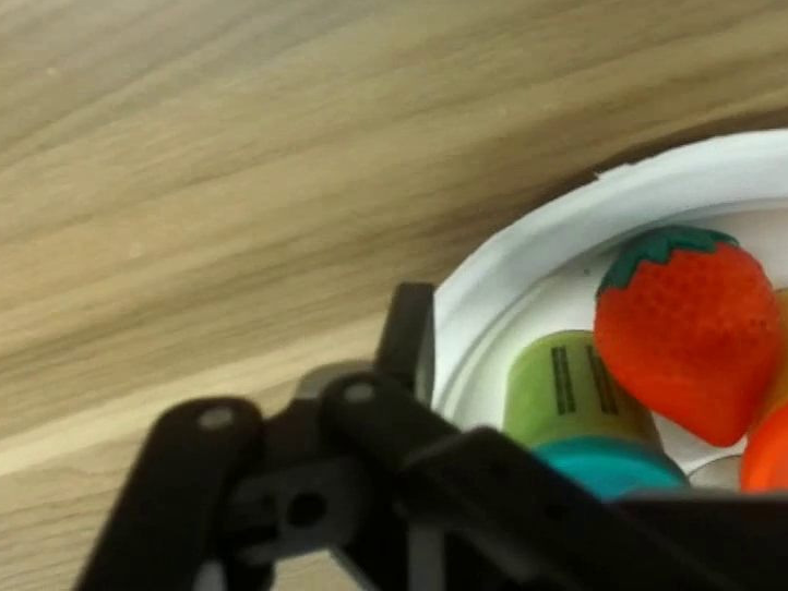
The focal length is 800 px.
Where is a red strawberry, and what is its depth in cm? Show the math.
Location: (688, 327)
Edge pixels: (607, 274), (776, 372)
Size in pixels = √((776 - 607)² + (372 - 274)²) = 195 px
True size ≈ 4.3 cm
Depth = focal length · true size / size in pixels = 800 · 4.3 / 195 = 17.6 cm
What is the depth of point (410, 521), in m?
0.096
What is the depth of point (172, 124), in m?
0.196
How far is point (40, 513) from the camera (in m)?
0.257
